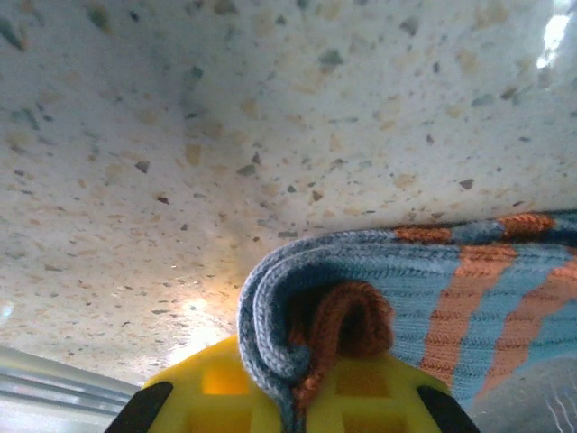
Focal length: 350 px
In this picture, how far from the camera is the point at x=222, y=330 in meters? A rough figure will do.
0.12
How far back from the lens is the point at x=558, y=161 in meters? A rough figure will do.
0.06
How far off is the point at x=352, y=291 from whoever took this picture in meters? A rough figure will do.
0.07
